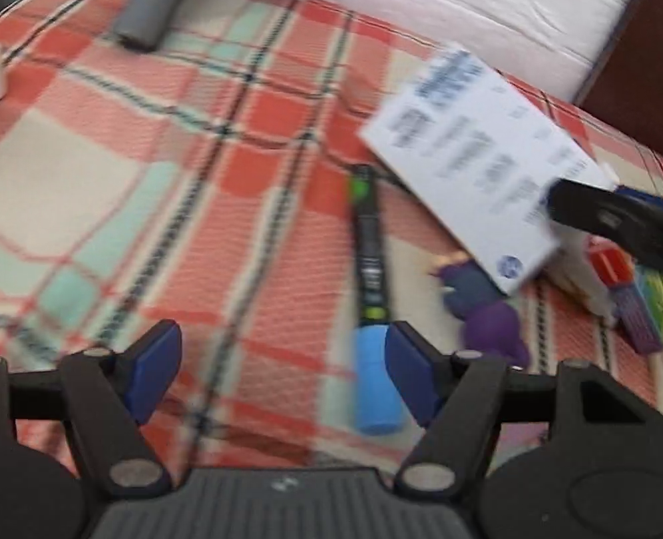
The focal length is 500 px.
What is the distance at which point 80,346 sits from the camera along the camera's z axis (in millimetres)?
165

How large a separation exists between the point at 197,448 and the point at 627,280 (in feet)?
0.729

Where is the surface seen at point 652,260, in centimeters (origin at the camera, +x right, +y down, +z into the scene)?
(10.7, 0.0, 14.0)

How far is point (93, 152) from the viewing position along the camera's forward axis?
0.221m

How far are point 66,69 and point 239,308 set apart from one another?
0.605ft

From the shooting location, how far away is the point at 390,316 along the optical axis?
20.1 cm

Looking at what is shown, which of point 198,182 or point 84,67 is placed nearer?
point 198,182

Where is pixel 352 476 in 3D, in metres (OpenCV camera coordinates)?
(0.003, 0.029, 0.064)

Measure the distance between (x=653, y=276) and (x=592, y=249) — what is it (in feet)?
0.203

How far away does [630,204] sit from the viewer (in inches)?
5.79

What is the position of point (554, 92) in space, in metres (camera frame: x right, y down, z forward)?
(0.234, -0.174, 0.450)

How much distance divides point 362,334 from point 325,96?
16.1cm

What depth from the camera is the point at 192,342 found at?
181 millimetres

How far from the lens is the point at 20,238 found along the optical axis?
180 mm

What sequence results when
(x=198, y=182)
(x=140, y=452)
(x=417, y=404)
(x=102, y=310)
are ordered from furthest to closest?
1. (x=198, y=182)
2. (x=102, y=310)
3. (x=417, y=404)
4. (x=140, y=452)

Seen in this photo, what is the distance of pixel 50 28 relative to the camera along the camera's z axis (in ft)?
0.865

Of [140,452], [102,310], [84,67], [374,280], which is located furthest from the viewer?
[84,67]

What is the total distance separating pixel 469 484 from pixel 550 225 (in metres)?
0.171

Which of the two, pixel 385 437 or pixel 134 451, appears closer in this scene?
pixel 134 451

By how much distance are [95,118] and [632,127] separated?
498mm

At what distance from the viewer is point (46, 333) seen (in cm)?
16.2

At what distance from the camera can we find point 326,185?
24.9 centimetres
